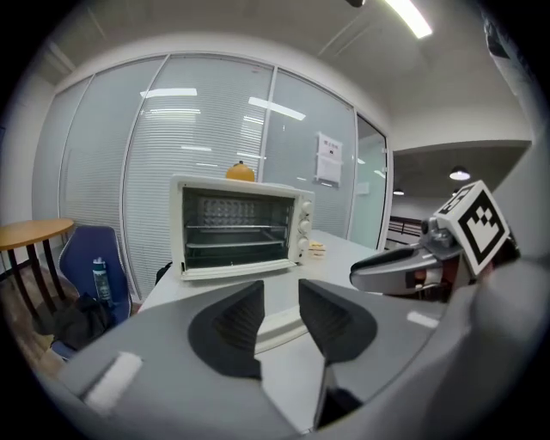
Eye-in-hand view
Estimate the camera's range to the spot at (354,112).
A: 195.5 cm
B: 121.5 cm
B
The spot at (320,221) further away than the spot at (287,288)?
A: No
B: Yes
B
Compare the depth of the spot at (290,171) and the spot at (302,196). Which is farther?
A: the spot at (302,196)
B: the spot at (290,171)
B
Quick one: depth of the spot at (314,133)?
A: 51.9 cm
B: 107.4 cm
B
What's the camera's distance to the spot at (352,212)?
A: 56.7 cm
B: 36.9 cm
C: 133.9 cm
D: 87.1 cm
C
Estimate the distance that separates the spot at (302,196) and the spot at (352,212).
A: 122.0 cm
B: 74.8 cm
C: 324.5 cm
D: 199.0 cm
A
